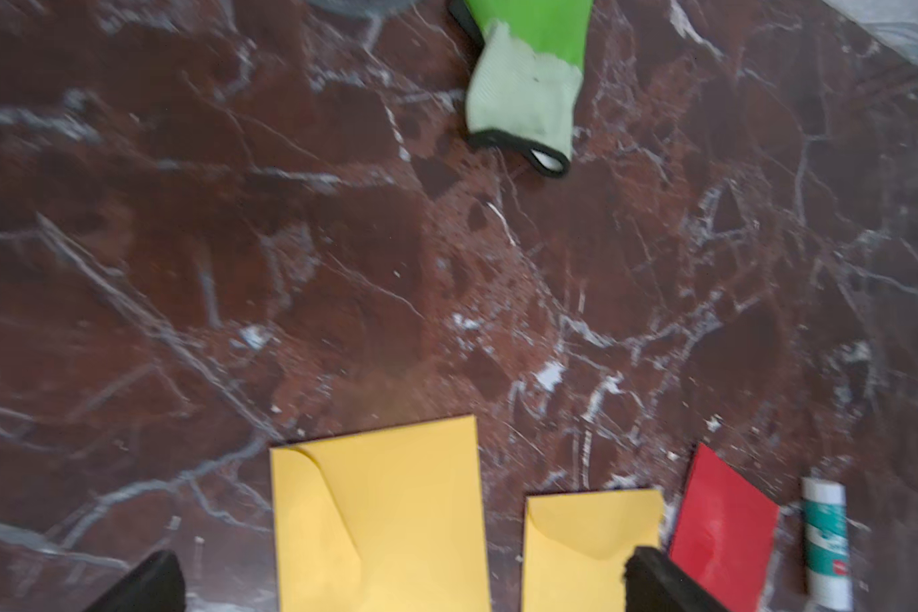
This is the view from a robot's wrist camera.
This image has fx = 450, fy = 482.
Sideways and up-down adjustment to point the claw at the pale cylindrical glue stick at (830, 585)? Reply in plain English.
Adjust 334 mm to the right and 244 mm down.
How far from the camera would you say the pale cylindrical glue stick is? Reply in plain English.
349 mm, roughly.
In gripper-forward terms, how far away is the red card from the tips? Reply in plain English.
Close to 158 mm.
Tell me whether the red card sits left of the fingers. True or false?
false
